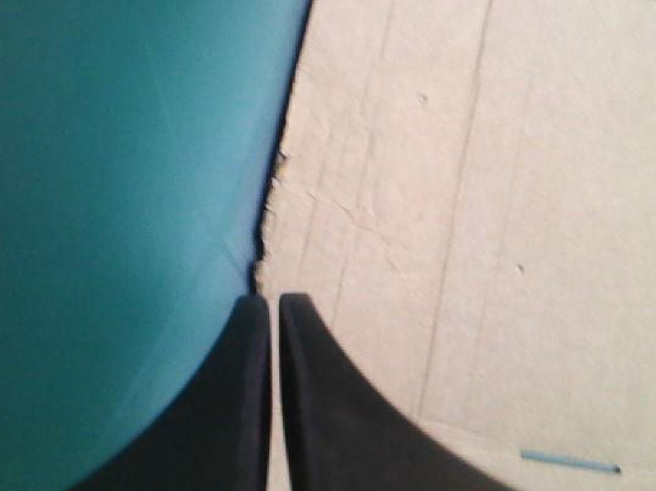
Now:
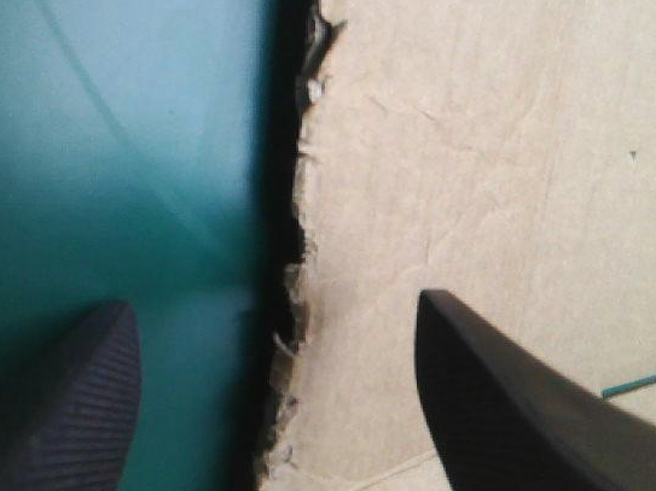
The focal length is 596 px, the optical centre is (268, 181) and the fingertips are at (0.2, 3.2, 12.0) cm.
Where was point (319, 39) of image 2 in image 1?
[279, 161]
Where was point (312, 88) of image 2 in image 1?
[273, 181]
